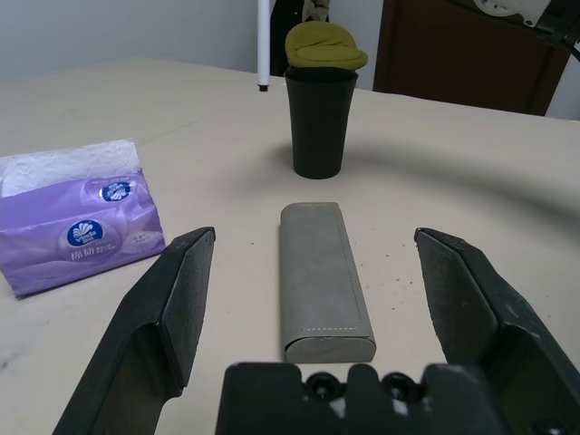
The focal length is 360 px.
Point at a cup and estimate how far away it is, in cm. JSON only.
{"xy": [319, 122], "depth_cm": 38.9}
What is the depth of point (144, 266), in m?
0.31
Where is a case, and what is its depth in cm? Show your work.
Position in the image: (319, 276)
Edge pixels: (279, 283), (359, 282)
Span in pixels = √((359 − 279)² + (283 − 282)²) = 80 px
Physical span ≈ 5.8 cm
Depth = focal length × physical span / span in pixels = 360 × 5.8 / 80 = 26.1 cm
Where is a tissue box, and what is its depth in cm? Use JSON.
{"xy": [76, 227], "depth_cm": 26.9}
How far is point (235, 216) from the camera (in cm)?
37.3
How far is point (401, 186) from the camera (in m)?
0.42
